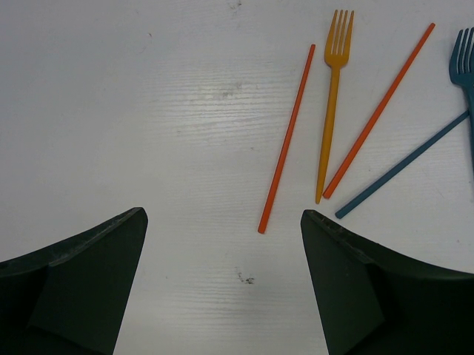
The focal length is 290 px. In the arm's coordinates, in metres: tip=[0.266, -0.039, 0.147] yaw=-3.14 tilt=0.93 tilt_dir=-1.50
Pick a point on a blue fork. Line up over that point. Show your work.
Blue fork: at (461, 63)
Spot straight below the gripper: (241, 204)
Error right in the picture ≈ 0.200 m
Error up in the picture ≈ 0.130 m
Picture right, in the arm's axes = (cos(yaw), sin(yaw)) = (cos(-3.14), sin(-3.14)) = (-1.000, -0.002)
Picture up, in the arm's axes = (-sin(yaw), cos(yaw)) = (0.002, -1.000)
Move = error right · picture right + error up · picture up = 0.200 · (-1.000, -0.002) + 0.130 · (0.002, -1.000) = (-0.200, -0.130) m
New position = tip + move = (0.266, -0.039) + (-0.200, -0.130) = (0.066, -0.169) m
Distance to move = √((-0.200)² + (-0.130)²) = 0.239 m
Lined up before moving (within 0.02 m)? 0.239 ≥ 0.02, so no
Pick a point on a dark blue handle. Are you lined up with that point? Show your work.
Dark blue handle: at (359, 199)
Spot straight below the gripper: (241, 204)
Error right in the picture ≈ 0.110 m
Error up in the picture ≈ 0.006 m
Picture right, in the arm's axes = (cos(yaw), sin(yaw)) = (cos(-3.14), sin(-3.14)) = (-1.000, -0.002)
Picture up, in the arm's axes = (-sin(yaw), cos(yaw)) = (0.002, -1.000)
Move = error right · picture right + error up · picture up = 0.110 · (-1.000, -0.002) + 0.006 · (0.002, -1.000) = (-0.110, -0.006) m
New position = tip + move = (0.266, -0.039) + (-0.110, -0.006) = (0.156, -0.045) m
Distance to move = √((-0.110)² + (-0.006)²) = 0.110 m
Lined up (within 0.02 m)? 0.110 ≥ 0.02, so no
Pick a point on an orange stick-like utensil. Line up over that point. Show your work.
Orange stick-like utensil: at (379, 110)
Spot straight below the gripper: (241, 204)
Error right in the picture ≈ 0.129 m
Error up in the picture ≈ 0.089 m
Picture right, in the arm's axes = (cos(yaw), sin(yaw)) = (cos(-3.14), sin(-3.14)) = (-1.000, -0.002)
Picture up, in the arm's axes = (-sin(yaw), cos(yaw)) = (0.002, -1.000)
Move = error right · picture right + error up · picture up = 0.129 · (-1.000, -0.002) + 0.089 · (0.002, -1.000) = (-0.129, -0.089) m
New position = tip + move = (0.266, -0.039) + (-0.129, -0.089) = (0.137, -0.128) m
Distance to move = √((-0.129)² + (-0.089)²) = 0.157 m
Lined up before moving (within 0.02 m)? 0.157 ≥ 0.02, so no
